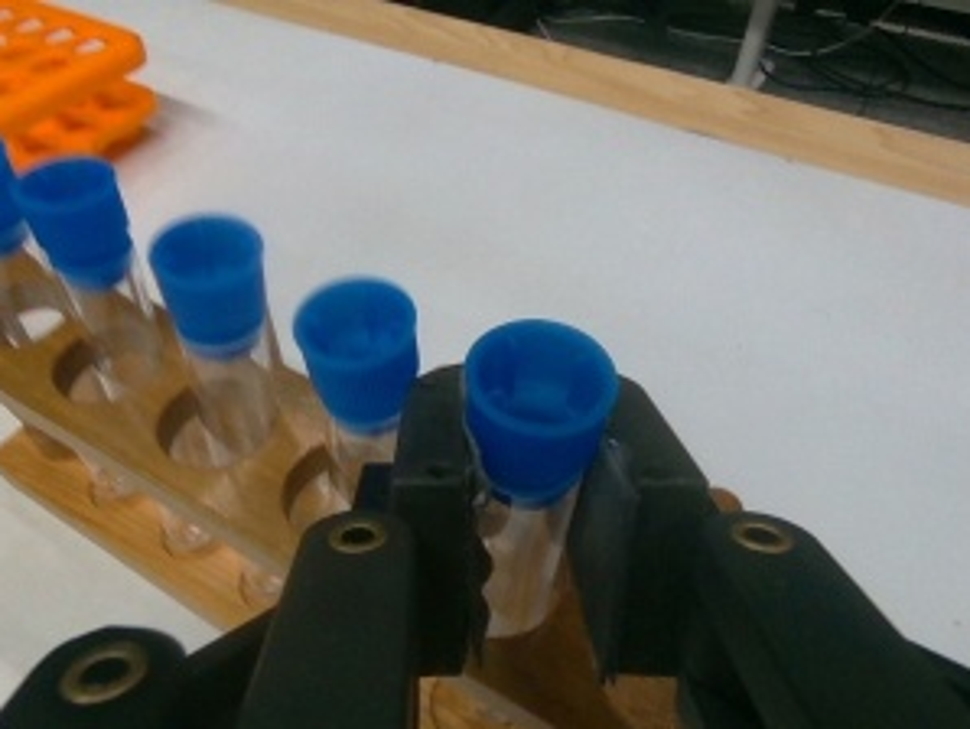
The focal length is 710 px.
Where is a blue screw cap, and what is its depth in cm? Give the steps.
Pixel: (206, 248)
Edge pixels: (204, 215), (212, 352)
Size in the image = sqrt((212 - 204)^2 + (352 - 215)^2) = 137 px
True size: about 2.1 cm
Distance = focal length * true size / size in the image = 710 * 2.1 / 137 = 10.9 cm
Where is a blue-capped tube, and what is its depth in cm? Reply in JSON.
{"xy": [538, 366], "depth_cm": 8.5}
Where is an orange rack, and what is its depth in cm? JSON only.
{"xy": [4, 66], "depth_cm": 31.1}
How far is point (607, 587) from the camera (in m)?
0.07
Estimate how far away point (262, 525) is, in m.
0.12
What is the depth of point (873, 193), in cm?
31.9
